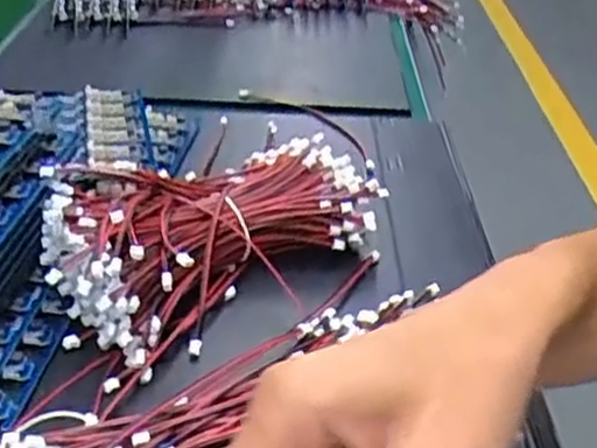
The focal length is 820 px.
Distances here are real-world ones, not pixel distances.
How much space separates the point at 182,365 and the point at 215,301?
0.159 feet

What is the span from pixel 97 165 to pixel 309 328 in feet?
0.67

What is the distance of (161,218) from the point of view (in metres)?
0.43

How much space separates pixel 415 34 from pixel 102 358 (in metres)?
0.64

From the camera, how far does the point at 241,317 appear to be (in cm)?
44.3

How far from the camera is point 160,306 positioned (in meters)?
0.41

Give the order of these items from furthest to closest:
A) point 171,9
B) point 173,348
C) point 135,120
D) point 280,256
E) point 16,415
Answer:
point 171,9 → point 135,120 → point 280,256 → point 173,348 → point 16,415

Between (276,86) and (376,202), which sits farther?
(276,86)

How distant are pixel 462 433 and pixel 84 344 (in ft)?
0.81

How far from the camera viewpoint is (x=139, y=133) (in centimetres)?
59.2

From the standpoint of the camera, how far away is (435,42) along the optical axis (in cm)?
97.1

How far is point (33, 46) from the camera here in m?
0.75

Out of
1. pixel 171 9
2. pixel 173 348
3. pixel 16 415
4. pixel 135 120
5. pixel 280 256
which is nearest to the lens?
pixel 16 415

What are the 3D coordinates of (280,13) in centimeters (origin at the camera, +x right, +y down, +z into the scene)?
(-1.9, -22.2, 87.7)

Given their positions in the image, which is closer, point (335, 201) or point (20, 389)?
point (20, 389)

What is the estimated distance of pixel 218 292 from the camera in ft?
1.46

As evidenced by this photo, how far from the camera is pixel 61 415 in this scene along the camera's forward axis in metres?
0.37

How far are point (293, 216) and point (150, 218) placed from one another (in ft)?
0.28

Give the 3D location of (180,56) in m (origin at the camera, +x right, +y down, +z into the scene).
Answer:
(-0.117, -0.165, 0.816)

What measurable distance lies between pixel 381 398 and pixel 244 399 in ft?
0.46

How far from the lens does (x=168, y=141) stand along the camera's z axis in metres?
0.60

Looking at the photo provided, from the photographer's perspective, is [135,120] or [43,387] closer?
[43,387]

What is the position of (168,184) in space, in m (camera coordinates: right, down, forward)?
(-0.073, -0.022, 0.460)
